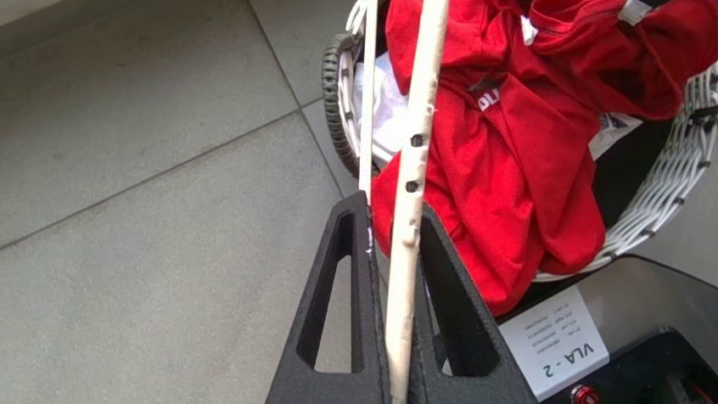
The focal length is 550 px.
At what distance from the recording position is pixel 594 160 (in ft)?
1.935

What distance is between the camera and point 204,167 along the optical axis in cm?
83.5

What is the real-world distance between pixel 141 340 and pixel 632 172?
68.1 centimetres

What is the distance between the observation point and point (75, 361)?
763 mm

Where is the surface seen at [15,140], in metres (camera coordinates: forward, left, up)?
(0.786, 0.504, 0.090)

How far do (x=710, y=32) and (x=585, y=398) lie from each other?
1.267 ft

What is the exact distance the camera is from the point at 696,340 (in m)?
0.644

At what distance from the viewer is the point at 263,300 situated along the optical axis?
826mm

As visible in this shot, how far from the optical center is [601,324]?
0.629 m

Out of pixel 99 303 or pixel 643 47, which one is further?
pixel 99 303

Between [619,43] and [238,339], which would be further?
[238,339]

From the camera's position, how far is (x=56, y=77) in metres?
0.808

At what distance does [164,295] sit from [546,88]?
0.591 m

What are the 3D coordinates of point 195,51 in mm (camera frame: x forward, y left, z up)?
(853, 253, 232)

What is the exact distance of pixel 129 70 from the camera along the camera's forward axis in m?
0.831

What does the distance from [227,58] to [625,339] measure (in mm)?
676

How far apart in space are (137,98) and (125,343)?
0.367m

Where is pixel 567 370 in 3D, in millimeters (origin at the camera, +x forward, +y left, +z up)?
(617, -234, -190)

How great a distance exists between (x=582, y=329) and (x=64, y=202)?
28.39 inches

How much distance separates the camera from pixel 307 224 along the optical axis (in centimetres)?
85.2

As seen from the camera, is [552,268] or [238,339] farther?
[238,339]
